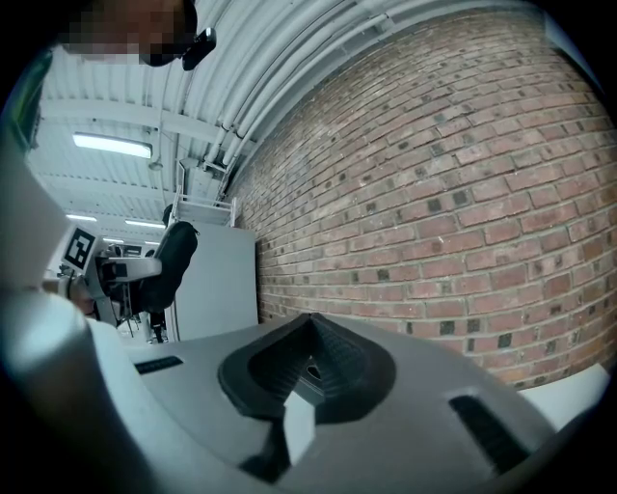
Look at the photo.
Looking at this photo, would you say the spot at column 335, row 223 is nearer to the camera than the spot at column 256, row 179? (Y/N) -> Y
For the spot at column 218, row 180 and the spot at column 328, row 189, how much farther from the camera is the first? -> 1.236 meters more distance.
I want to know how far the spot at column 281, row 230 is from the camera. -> 0.883 meters, roughly.
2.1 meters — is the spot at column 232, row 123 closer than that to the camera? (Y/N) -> Y
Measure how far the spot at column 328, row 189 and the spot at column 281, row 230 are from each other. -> I get 0.395 meters.
